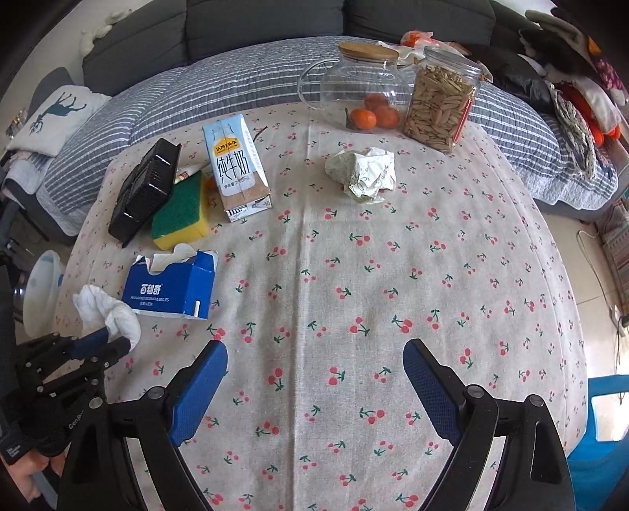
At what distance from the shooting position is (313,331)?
0.607 feet

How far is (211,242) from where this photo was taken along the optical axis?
233mm

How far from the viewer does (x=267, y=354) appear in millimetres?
181

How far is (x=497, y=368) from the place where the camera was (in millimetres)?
160

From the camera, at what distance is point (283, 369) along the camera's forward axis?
0.571 ft

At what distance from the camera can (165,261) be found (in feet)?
0.74

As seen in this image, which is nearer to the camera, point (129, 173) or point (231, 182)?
point (231, 182)

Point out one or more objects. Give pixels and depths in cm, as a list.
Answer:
- paper wad (363,173): 20.4 cm

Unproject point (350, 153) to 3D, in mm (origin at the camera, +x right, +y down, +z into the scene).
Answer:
(37, -133, 235)

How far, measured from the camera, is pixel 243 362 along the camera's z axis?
0.18 metres

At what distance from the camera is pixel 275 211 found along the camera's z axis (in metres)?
0.24

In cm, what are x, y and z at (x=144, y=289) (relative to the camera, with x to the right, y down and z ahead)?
(-16.7, 1.3, 19.2)

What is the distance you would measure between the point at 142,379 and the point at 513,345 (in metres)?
0.35

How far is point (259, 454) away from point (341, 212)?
0.23 m

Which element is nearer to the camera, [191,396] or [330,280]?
[191,396]

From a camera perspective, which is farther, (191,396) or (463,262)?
(463,262)

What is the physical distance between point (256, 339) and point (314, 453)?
10.2 centimetres

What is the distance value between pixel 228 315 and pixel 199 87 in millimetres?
479
